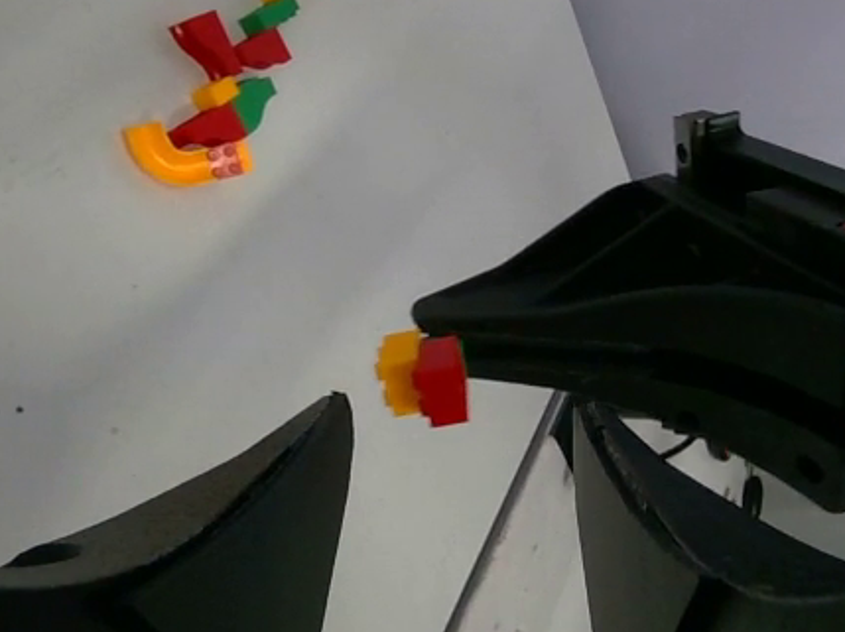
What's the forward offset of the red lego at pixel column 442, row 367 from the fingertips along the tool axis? about 26 millimetres
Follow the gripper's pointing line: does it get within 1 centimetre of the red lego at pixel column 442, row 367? no
